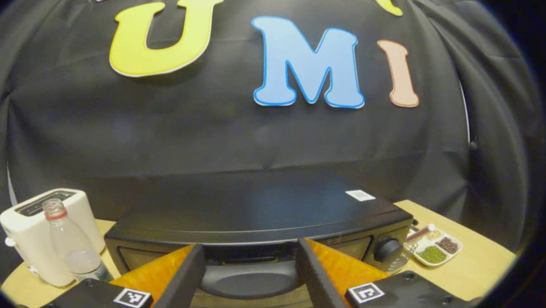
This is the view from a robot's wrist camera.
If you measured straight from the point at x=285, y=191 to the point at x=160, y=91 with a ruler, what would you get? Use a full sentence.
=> The distance of the point at x=285, y=191 from the point at x=160, y=91 is about 420 millimetres.
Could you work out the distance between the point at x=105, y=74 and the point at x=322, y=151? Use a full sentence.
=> The vector from the point at x=105, y=74 to the point at x=322, y=151 has a length of 679 millimetres.
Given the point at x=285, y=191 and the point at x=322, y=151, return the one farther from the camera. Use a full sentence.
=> From the camera's viewpoint, the farther of the point at x=285, y=191 and the point at x=322, y=151 is the point at x=322, y=151.
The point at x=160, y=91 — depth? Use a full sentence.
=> Measured from the camera, the point at x=160, y=91 is 442 millimetres away.
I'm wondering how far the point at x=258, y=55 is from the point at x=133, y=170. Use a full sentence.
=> The distance from the point at x=133, y=170 to the point at x=258, y=55 is 497 millimetres.
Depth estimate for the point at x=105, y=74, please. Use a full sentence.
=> The depth of the point at x=105, y=74 is 386 millimetres.
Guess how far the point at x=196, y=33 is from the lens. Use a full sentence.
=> Along the camera's viewing axis, the point at x=196, y=33 is 443 millimetres out.
